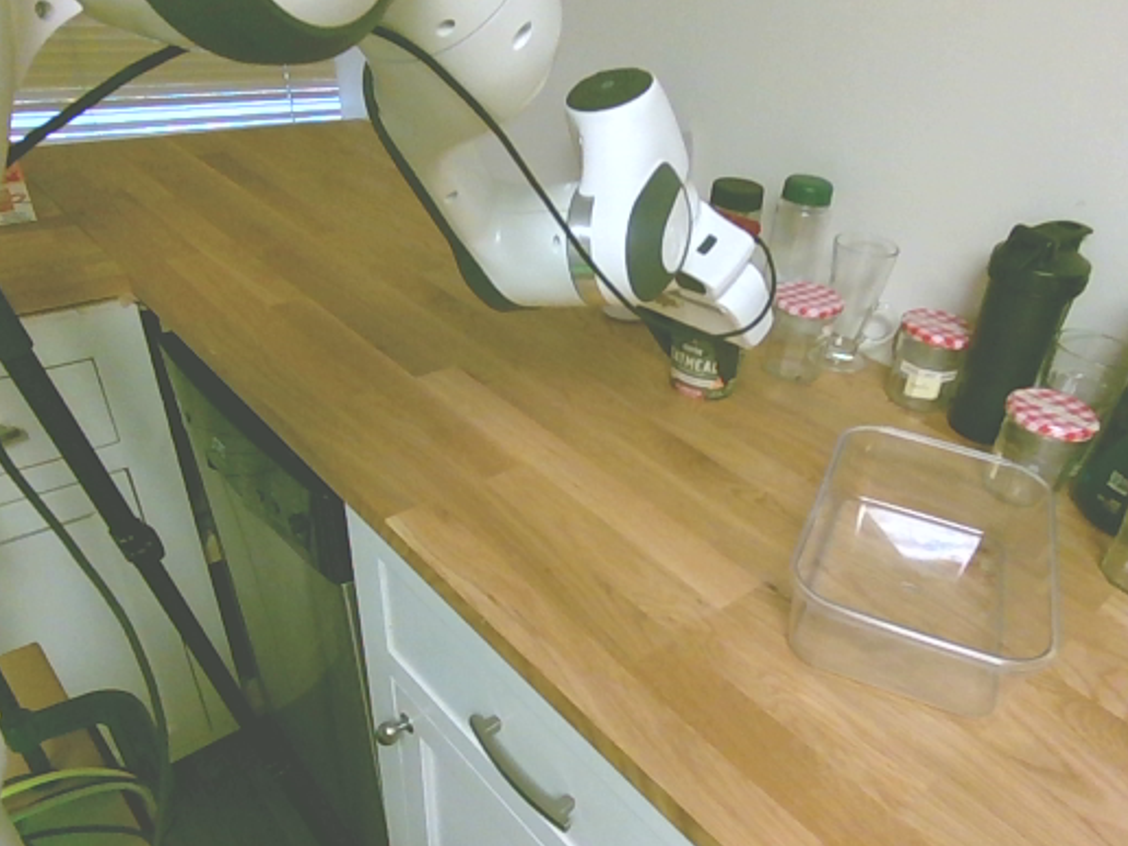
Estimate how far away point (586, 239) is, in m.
0.630
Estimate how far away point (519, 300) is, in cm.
69.1
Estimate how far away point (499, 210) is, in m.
0.654
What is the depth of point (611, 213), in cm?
62.4
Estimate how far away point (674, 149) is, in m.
0.669
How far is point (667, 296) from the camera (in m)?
0.824
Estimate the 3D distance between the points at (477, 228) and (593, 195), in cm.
9.0
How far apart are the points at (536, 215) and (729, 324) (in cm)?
22.4
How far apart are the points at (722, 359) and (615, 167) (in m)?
0.285
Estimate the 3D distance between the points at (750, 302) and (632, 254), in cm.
17.1
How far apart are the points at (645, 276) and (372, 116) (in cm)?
21.4
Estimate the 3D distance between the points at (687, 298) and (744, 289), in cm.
6.9
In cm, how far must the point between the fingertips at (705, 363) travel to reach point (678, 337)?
4.1
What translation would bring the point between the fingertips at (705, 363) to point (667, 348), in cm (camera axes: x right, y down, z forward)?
-4.1, -1.7, 0.0
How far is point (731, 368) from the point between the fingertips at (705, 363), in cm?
5.7
